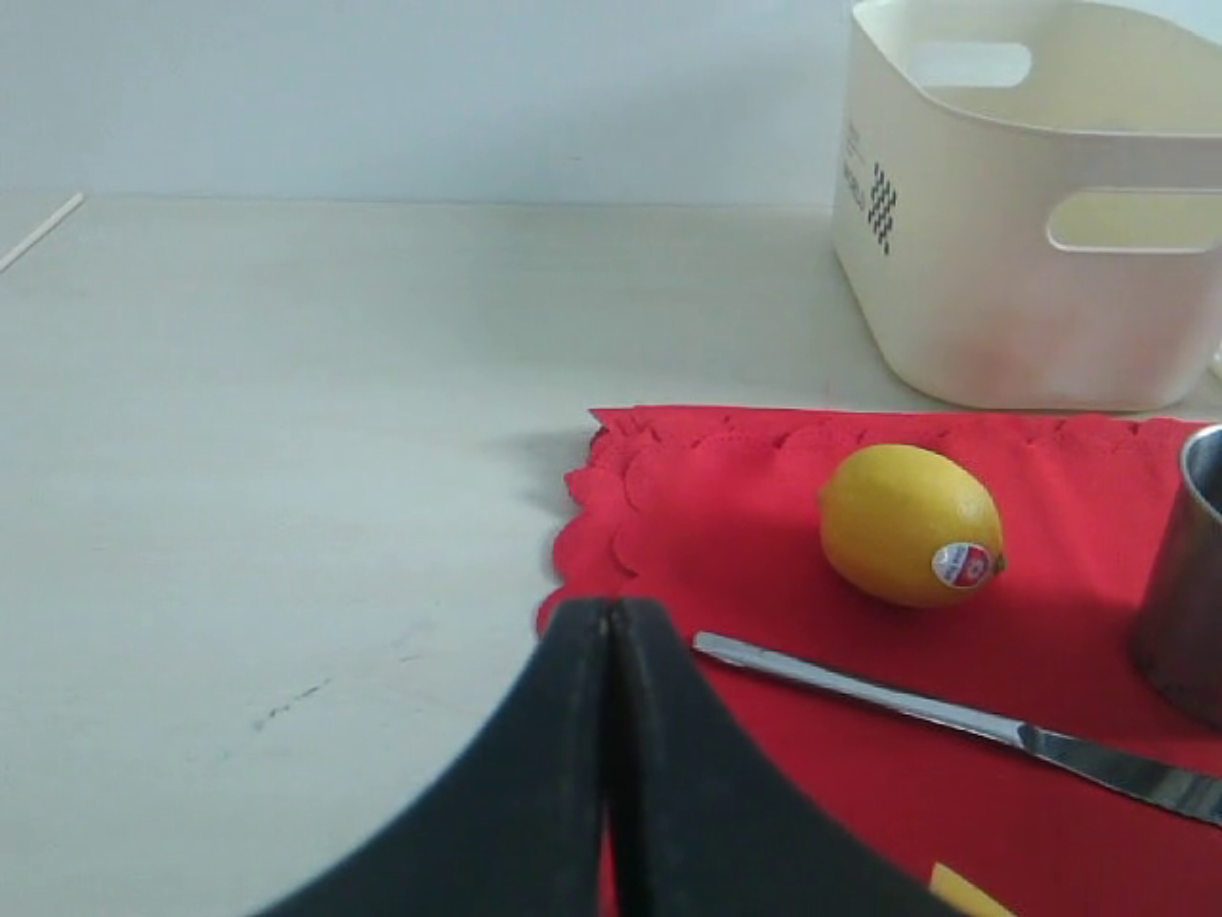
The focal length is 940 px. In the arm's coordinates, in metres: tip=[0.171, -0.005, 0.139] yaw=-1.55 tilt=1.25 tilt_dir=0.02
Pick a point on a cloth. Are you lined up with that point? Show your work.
Cloth: at (697, 516)
Spot straight below the gripper: below the image
Gap right in the image ≈ 0.037 m
Gap up in the image ≈ 0.211 m
Image right, in the arm's axes = (cos(yaw), sin(yaw)) = (cos(-1.55), sin(-1.55)) = (0.021, -1.000)
Image up, in the arm's axes = (-sin(yaw), cos(yaw)) = (1.000, 0.021)
Move = gap right × image right + gap up × image up = 0.037 × (0.021, -1.000) + 0.211 × (1.000, 0.021) = (0.212, -0.033) m
New position = tip + move = (0.171, -0.005) + (0.212, -0.033) = (0.383, -0.038) m
Distance to move = √(0.212² + (-0.033)²) = 0.215 m
Lined up (within 0.02 m)? 0.215 ≥ 0.02, so no
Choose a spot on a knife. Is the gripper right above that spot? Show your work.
Knife: at (1190, 793)
Spot straight below the gripper: below the image
Gap right in the image ≈ 0.175 m
Gap up in the image ≈ 0.077 m
Image right, in the arm's axes = (cos(yaw), sin(yaw)) = (cos(-1.55), sin(-1.55)) = (0.021, -1.000)
Image up, in the arm's axes = (-sin(yaw), cos(yaw)) = (1.000, 0.021)
Move = gap right × image right + gap up × image up = 0.175 × (0.021, -1.000) + 0.077 × (1.000, 0.021) = (0.081, -0.173) m
New position = tip + move = (0.171, -0.005) + (0.081, -0.173) = (0.252, -0.178) m
Distance to move = √(0.081² + (-0.173)²) = 0.191 m
Lined up (within 0.02 m)? 0.191 ≥ 0.02, so no
